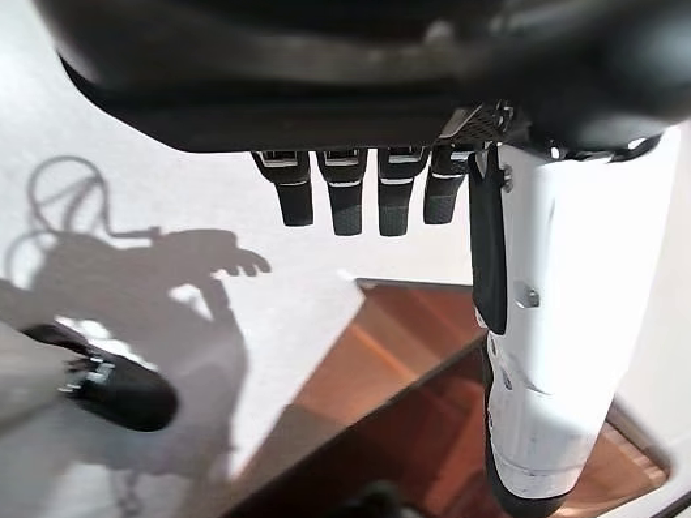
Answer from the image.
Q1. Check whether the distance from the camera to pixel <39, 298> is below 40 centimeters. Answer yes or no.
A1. No.

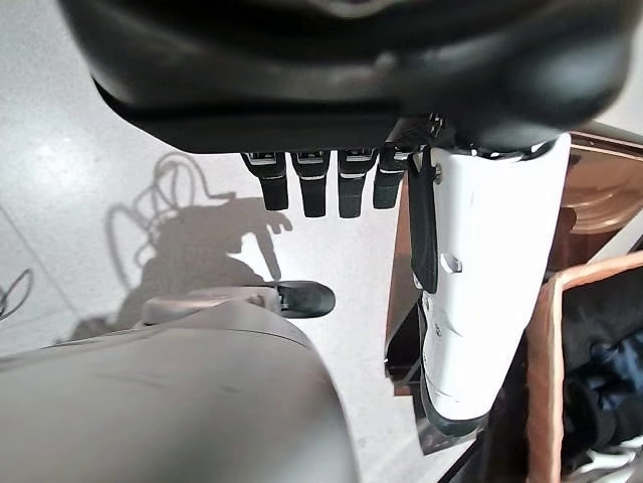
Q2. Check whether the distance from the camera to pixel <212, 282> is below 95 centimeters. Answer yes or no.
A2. Yes.

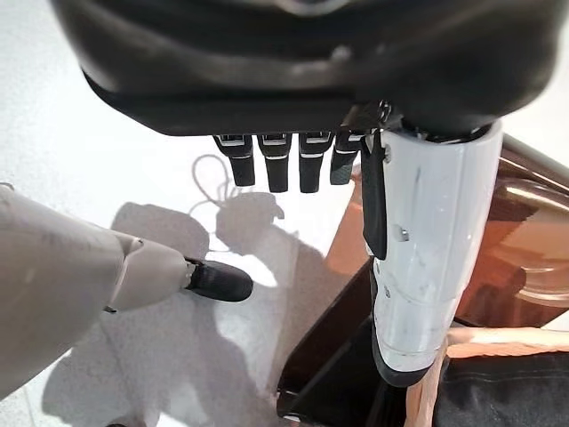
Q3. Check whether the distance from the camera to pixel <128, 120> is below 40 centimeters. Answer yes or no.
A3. No.

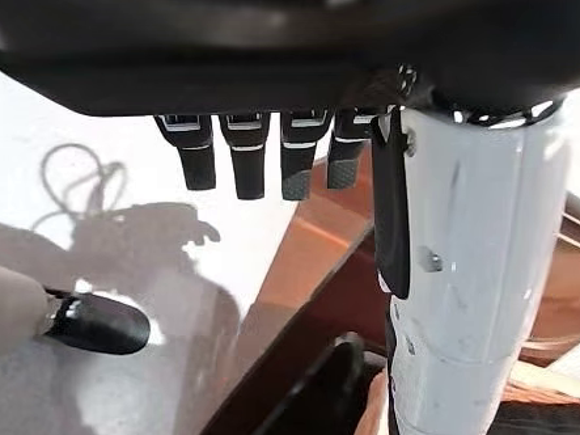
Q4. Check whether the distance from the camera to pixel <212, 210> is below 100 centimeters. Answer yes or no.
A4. Yes.

